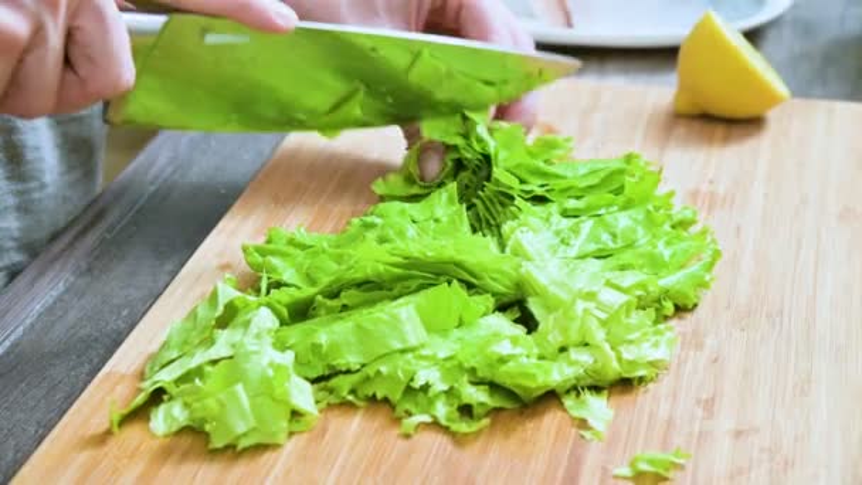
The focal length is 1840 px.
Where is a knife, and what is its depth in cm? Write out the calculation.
Location: (314, 77)
Endpoints: (109, 102), (577, 68)
Span in the image = sqrt((577 - 109)**2 + (102 - 68)**2) = 469 px
True span ~ 20.8 cm
Depth = focal length * true span / span in the image = 1840 * 20.8 / 469 = 81.6 cm
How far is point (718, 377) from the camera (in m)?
0.721
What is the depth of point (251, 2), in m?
0.765
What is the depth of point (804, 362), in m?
0.730
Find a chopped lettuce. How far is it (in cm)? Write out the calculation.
Location: (444, 298)
Endpoints: (112, 413), (708, 230)
Span in the image = sqrt((708 - 112)**2 + (413 - 230)**2) = 623 px
True span ~ 24.9 cm
Depth = focal length * true span / span in the image = 1840 * 24.9 / 623 = 73.5 cm
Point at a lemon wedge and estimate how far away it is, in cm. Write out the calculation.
Location: (725, 74)
Endpoints: (681, 46), (773, 107)
Span in the image = sqrt((773 - 681)**2 + (107 - 46)**2) = 110 px
True span ~ 5.3 cm
Depth = focal length * true span / span in the image = 1840 * 5.3 / 110 = 88.7 cm
